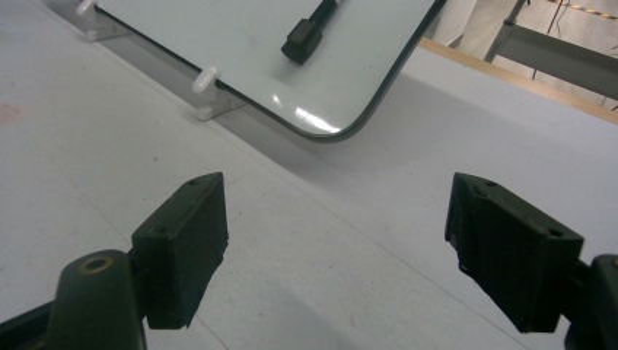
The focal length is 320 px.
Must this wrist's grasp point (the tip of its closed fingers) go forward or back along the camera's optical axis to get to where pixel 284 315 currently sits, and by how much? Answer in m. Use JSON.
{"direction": "forward", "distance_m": 0.039}

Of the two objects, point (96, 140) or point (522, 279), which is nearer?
point (522, 279)

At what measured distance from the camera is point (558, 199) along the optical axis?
0.236m

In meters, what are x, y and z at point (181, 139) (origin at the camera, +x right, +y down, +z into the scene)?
(-0.091, -0.025, 0.226)

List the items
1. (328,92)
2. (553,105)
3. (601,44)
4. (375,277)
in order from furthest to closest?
(601,44), (553,105), (328,92), (375,277)

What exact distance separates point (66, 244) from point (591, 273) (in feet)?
0.677

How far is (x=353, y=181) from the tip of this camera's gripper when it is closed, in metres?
0.110

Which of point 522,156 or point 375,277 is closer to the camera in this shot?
point 375,277

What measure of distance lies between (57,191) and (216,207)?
0.493 feet

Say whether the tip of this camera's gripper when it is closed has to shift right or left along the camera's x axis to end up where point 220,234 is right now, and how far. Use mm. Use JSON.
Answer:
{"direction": "left", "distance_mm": 35}

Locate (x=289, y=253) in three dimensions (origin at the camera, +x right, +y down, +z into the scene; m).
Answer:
(-0.011, 0.043, 0.175)

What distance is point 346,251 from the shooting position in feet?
0.593

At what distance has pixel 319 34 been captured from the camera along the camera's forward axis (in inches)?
8.10

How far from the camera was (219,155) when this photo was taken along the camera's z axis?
0.724 feet

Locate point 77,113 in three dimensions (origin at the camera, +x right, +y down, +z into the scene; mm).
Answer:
(-169, -45, 230)

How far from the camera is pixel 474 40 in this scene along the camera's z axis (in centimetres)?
208.0

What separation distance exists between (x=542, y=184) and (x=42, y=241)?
33.1 centimetres

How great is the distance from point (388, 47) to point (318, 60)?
4.5 cm

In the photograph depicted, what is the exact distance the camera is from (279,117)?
209 millimetres

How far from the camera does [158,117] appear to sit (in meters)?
0.239

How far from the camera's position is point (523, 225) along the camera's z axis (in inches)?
2.75

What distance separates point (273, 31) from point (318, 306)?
181 mm

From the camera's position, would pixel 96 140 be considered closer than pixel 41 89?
Yes

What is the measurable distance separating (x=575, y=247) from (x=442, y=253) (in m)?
0.129

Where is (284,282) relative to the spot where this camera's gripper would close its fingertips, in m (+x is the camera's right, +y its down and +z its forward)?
(-0.021, 0.049, 0.051)

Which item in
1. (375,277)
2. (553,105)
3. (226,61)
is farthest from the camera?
(553,105)

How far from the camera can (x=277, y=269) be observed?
168 millimetres
